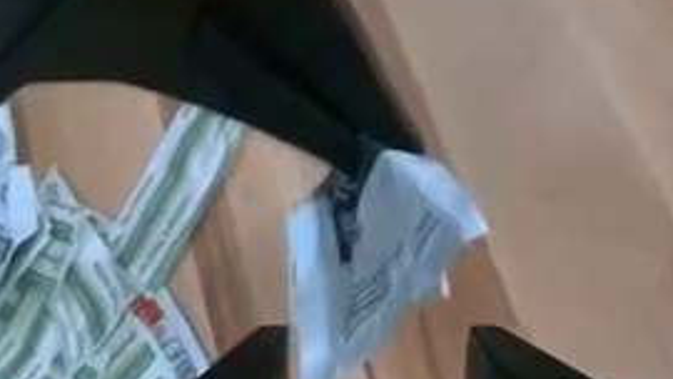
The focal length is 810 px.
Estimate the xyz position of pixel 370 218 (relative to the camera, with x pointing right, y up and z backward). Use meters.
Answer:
(0.006, -0.005, -0.151)

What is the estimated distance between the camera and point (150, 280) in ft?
0.854

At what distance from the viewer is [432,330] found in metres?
0.210

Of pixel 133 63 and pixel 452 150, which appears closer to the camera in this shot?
pixel 133 63

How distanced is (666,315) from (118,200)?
180 millimetres

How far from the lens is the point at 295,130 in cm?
15.3

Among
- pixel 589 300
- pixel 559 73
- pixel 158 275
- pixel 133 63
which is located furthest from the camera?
pixel 158 275

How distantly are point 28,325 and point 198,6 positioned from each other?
6.94 inches

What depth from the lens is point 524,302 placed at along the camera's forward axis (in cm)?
20.1

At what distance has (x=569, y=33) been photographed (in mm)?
218

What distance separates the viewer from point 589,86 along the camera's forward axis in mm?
211

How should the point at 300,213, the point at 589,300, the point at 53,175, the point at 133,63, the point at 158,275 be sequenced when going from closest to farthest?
the point at 133,63, the point at 300,213, the point at 589,300, the point at 158,275, the point at 53,175

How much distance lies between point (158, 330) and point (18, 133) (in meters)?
0.119

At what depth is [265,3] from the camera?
0.449ft

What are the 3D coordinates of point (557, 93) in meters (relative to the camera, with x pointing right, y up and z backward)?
(0.058, 0.025, -0.214)

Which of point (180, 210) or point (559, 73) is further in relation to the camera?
point (180, 210)

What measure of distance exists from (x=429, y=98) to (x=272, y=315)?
0.254 ft

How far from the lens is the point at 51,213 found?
290 mm

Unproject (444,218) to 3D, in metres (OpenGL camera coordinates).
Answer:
(0.018, -0.005, -0.133)

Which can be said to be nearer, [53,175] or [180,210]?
[180,210]

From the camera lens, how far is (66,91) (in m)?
0.314

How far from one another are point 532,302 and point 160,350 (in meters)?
0.115
